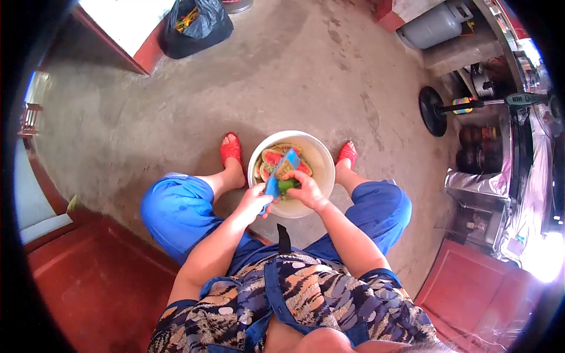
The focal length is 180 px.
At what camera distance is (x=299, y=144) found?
0.729 metres

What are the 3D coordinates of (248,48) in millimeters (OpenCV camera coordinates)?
(-203, -607, 677)

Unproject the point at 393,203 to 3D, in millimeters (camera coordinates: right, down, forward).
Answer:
(267, 68, 419)

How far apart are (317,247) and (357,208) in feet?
0.521

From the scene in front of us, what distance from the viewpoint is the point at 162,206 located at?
306 mm

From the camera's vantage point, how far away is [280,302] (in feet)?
0.717

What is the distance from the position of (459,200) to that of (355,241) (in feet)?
5.388

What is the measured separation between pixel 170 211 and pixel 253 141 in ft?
1.602

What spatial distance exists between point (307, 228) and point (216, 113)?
26.31 inches

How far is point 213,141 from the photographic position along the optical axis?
2.297 ft

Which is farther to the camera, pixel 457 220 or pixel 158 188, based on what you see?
pixel 457 220

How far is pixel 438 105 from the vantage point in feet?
3.269

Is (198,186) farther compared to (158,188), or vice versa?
(198,186)

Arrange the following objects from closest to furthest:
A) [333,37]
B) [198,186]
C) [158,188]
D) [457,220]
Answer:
[158,188], [198,186], [333,37], [457,220]

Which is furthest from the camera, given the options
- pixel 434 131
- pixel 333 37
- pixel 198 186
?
pixel 434 131

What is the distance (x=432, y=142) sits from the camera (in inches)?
40.02

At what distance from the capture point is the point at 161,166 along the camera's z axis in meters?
0.675

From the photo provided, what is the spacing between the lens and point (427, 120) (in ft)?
3.241

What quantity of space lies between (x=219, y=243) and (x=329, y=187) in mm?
379

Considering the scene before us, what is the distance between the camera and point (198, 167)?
0.693 m

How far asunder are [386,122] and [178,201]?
1.026 meters

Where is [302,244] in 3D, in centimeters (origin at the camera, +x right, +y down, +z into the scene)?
(5.2, 32.3, 83.1)
